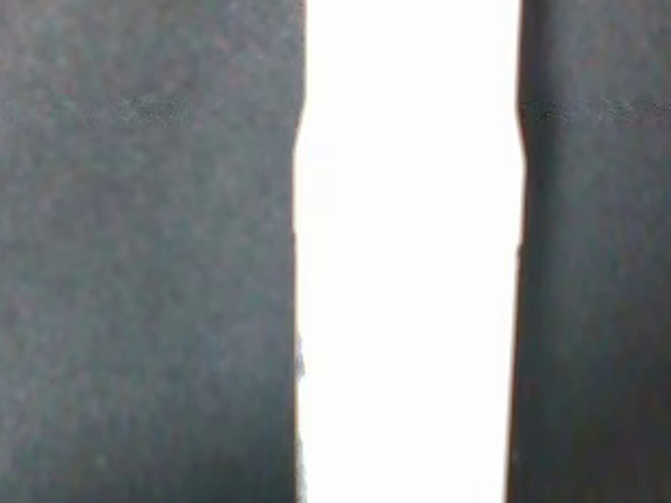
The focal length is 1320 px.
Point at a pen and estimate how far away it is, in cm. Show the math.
Pixel: (406, 356)
Endpoints: (295, 442), (508, 442)
Apparent span = 508 - 295 = 213 px
Physical span ≈ 1.7 cm
Depth = focal length × physical span / apparent span = 1320 × 1.7 / 213 = 10.5 cm
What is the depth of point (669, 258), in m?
0.108
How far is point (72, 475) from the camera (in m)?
0.111
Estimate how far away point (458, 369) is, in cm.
9.9
